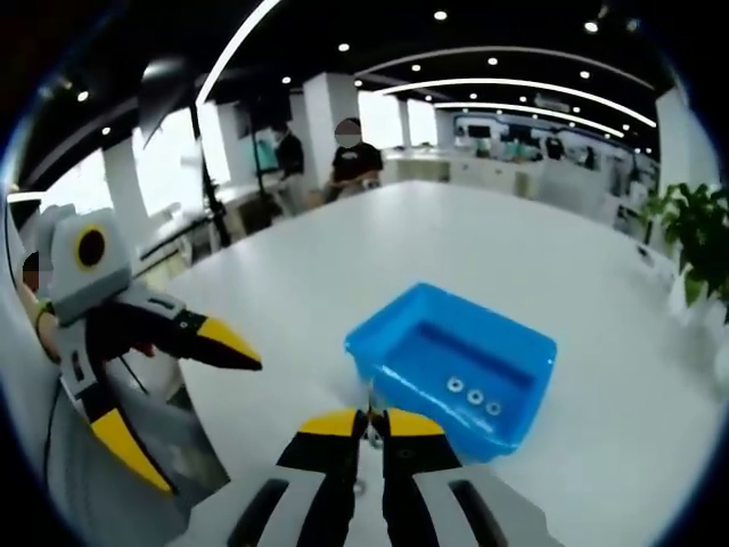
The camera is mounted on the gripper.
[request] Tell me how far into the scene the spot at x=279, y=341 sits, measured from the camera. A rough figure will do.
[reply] about 29 cm
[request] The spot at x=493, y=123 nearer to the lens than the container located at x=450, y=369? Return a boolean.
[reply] false
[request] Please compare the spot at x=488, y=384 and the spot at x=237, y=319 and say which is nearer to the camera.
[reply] the spot at x=488, y=384
